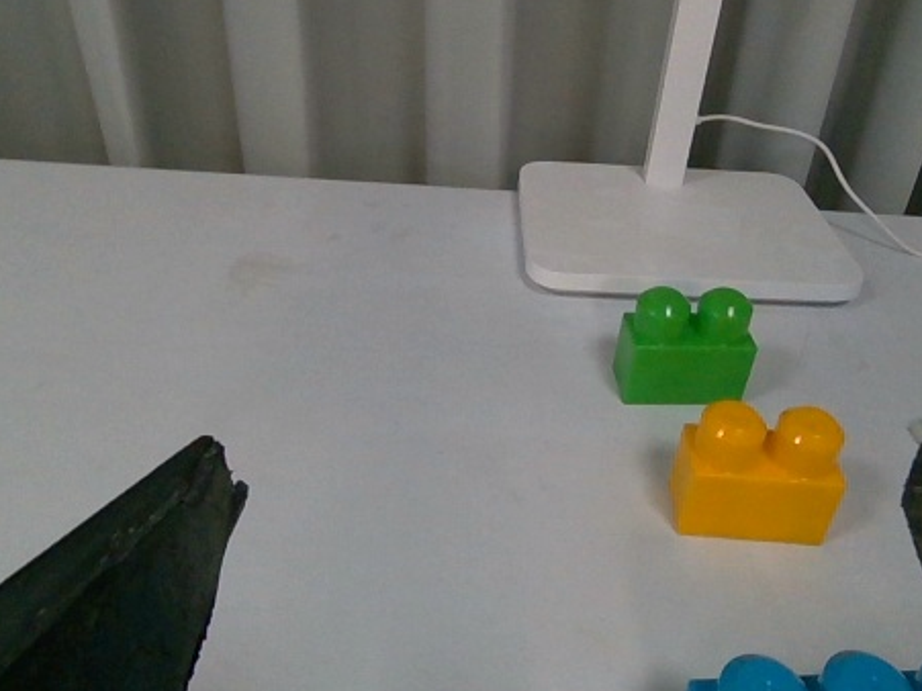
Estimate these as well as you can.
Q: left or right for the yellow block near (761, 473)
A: right
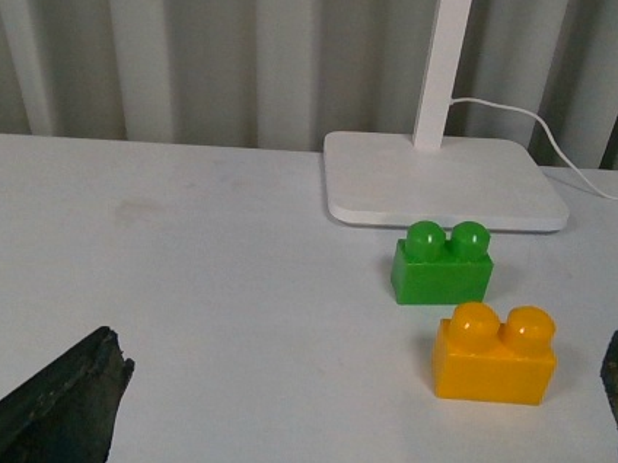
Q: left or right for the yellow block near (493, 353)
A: right
